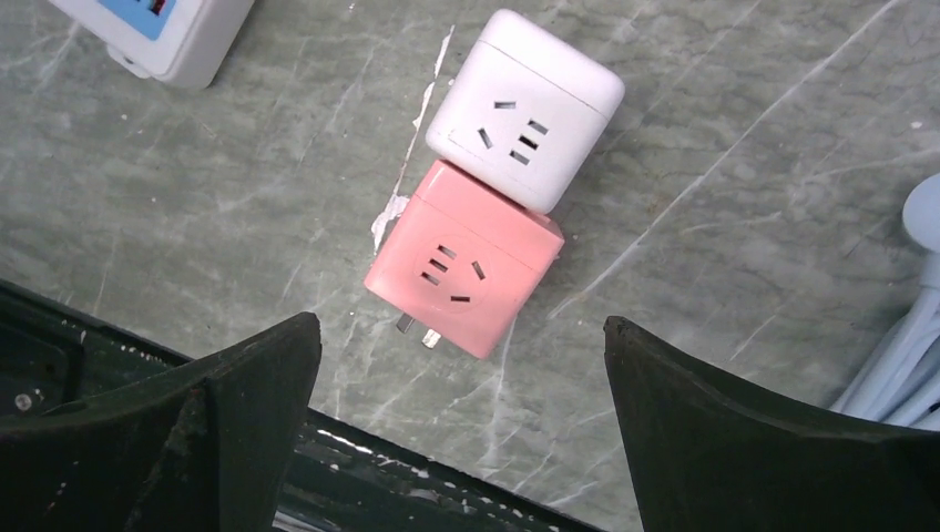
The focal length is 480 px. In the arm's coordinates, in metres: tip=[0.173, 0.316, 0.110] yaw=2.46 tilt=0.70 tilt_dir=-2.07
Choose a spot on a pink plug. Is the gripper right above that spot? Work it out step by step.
Pink plug: pixel (468, 254)
Where the gripper would land: (479, 292)
Error right in the picture ≈ -0.005 m
Error up in the picture ≈ 0.015 m
Picture right, in the arm's axes = (cos(yaw), sin(yaw)) = (cos(2.46), sin(2.46)) = (-0.777, 0.630)
Picture up, in the arm's axes = (-sin(yaw), cos(yaw)) = (-0.630, -0.777)
Move = error right · picture right + error up · picture up = -0.005 · (-0.777, 0.630) + 0.015 · (-0.630, -0.777) = (-0.006, -0.015) m
Goal = tip + move = (0.173, 0.316) + (-0.006, -0.015) = (0.167, 0.301) m
Distance to move = √((-0.006)² + (-0.015)²) = 0.016 m
Lined up (within 0.02 m)? 0.016 < 0.02, so yes
